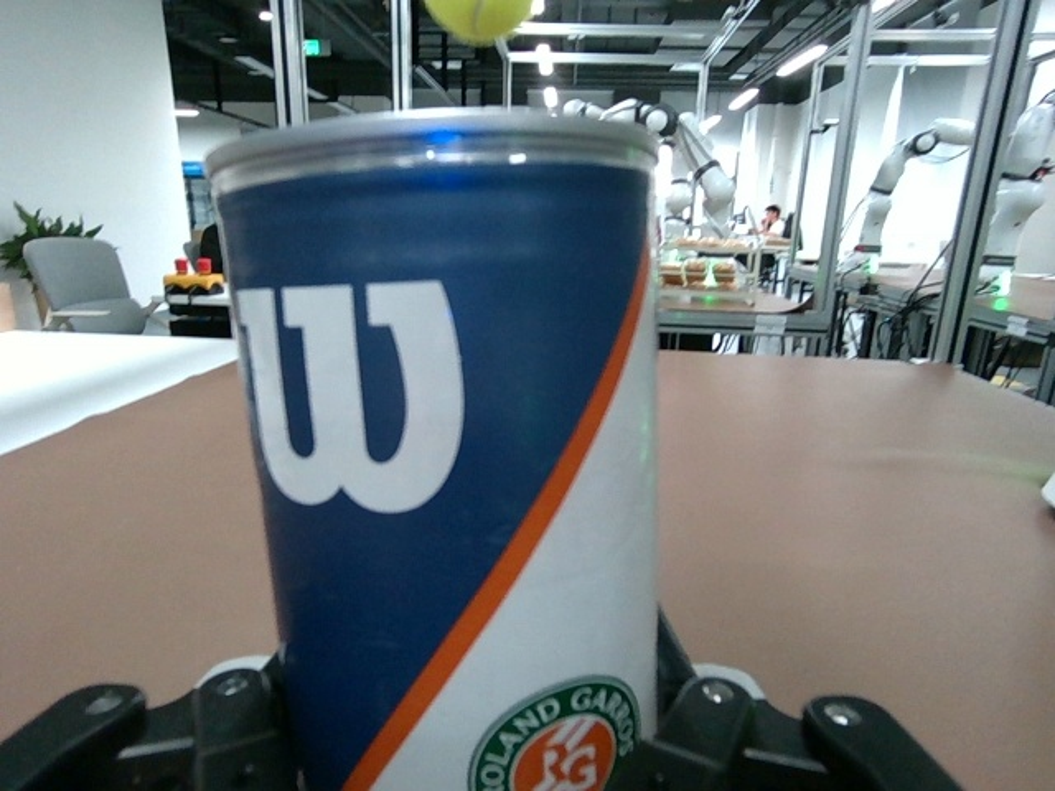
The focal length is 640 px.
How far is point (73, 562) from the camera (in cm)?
42.3
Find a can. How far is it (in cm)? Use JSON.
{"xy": [440, 271], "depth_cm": 8.0}
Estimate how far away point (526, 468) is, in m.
0.088
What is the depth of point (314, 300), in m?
0.084
